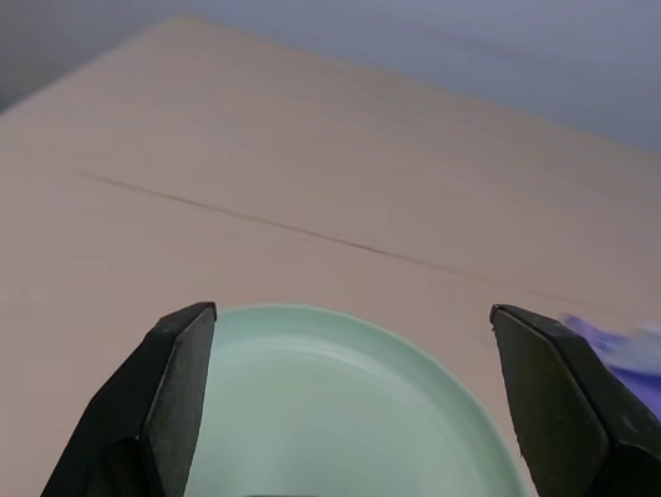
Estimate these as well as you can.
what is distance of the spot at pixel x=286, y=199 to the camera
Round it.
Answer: Approximately 45 centimetres.
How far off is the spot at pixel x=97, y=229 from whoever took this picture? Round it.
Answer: Approximately 34 centimetres.
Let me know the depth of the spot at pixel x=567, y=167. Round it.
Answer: Approximately 76 centimetres.
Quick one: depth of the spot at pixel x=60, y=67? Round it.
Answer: Approximately 132 centimetres.
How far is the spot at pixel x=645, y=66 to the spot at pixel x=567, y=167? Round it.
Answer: Approximately 66 centimetres.
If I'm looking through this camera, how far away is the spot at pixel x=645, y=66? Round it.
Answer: Approximately 120 centimetres.
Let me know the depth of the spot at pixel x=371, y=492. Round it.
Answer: Approximately 23 centimetres.
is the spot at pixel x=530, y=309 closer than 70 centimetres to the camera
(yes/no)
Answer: Yes.
